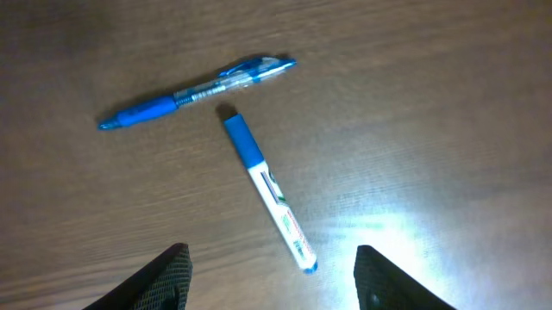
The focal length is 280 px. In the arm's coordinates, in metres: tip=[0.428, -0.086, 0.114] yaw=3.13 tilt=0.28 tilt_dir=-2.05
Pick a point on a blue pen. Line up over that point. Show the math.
Blue pen: at (261, 68)
Where the gripper would land: (254, 175)
Error right in the image ≈ 0.006 m
Error up in the image ≈ 0.075 m
Image right, in the arm's axes = (cos(yaw), sin(yaw)) = (cos(3.13), sin(3.13)) = (-1.000, 0.012)
Image up, in the arm's axes = (-sin(yaw), cos(yaw)) = (-0.012, -1.000)
Move = error right × image right + error up × image up = 0.006 × (-1.000, 0.012) + 0.075 × (-0.012, -1.000) = (-0.007, -0.075) m
New position = tip + move = (0.428, -0.086) + (-0.007, -0.075) = (0.421, -0.161) m
Length of the move = √((-0.007)² + (-0.075)²) = 0.075 m
Lined up before moving (within 0.02 m)? 0.075 ≥ 0.02, so no
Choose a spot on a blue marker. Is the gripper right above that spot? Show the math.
Blue marker: at (247, 150)
Where the gripper would land: (254, 175)
Error right in the image ≈ -0.004 m
Error up in the image ≈ 0.018 m
Image right, in the arm's axes = (cos(yaw), sin(yaw)) = (cos(3.13), sin(3.13)) = (-1.000, 0.012)
Image up, in the arm's axes = (-sin(yaw), cos(yaw)) = (-0.012, -1.000)
Move = error right × image right + error up × image up = -0.004 × (-1.000, 0.012) + 0.018 × (-0.012, -1.000) = (0.004, -0.018) m
New position = tip + move = (0.428, -0.086) + (0.004, -0.018) = (0.432, -0.104) m
Length of the move = √(0.004² + (-0.018)²) = 0.018 m
Lined up (within 0.02 m)? 0.018 < 0.02, so yes
